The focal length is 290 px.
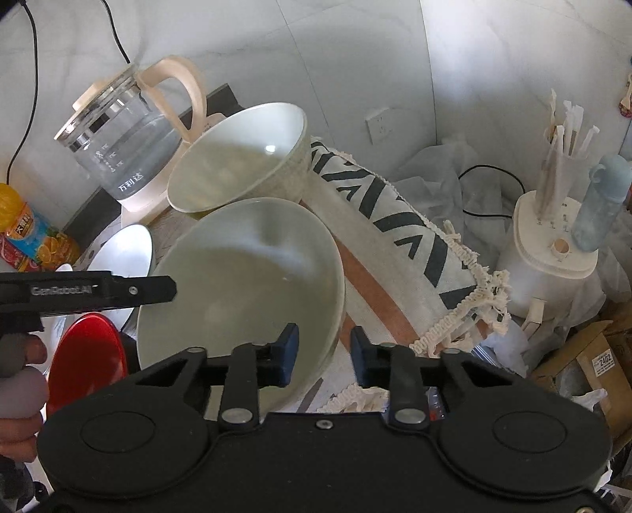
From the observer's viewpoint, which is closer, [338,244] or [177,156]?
[338,244]

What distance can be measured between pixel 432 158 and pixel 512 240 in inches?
17.05

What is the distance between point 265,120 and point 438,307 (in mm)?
263

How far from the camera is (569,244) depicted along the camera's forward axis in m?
0.424

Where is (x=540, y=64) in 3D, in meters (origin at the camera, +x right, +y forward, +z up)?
(0.478, 0.405, 0.435)

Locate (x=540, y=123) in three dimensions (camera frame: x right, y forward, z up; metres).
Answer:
(0.538, 0.527, 0.343)

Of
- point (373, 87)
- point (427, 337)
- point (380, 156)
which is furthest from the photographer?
point (380, 156)

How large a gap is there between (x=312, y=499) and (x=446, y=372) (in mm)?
56

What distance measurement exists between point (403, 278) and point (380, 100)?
0.677m

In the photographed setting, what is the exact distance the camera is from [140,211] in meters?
0.364

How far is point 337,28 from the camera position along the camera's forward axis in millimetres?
507

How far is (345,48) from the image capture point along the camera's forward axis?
55.6 centimetres

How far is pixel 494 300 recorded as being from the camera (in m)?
0.204

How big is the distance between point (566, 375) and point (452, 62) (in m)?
0.815

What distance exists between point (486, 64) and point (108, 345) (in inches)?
35.73

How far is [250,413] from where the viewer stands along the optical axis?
56 mm

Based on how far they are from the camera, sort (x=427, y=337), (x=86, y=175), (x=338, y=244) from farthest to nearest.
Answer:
1. (x=86, y=175)
2. (x=338, y=244)
3. (x=427, y=337)

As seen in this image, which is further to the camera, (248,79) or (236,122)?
(248,79)

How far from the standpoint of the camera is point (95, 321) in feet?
0.671

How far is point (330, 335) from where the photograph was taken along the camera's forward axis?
0.125 metres

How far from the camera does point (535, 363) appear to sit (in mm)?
553

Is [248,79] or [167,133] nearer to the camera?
[167,133]

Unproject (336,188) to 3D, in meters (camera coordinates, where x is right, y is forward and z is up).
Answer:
(0.012, 0.284, 0.071)
